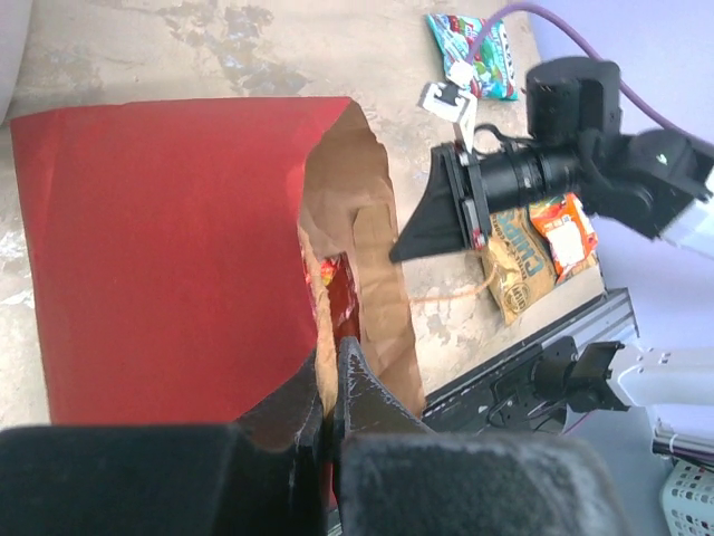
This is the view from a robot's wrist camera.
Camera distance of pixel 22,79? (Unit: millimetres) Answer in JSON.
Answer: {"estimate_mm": 391}
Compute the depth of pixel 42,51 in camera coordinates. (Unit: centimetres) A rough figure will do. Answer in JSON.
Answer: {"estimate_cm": 40}
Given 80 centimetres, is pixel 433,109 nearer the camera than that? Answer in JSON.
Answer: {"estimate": true}
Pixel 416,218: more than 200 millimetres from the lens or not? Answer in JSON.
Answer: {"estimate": true}
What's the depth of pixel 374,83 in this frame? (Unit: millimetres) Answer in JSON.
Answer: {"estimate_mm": 588}
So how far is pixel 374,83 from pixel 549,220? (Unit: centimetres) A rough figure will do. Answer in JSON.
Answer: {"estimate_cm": 34}
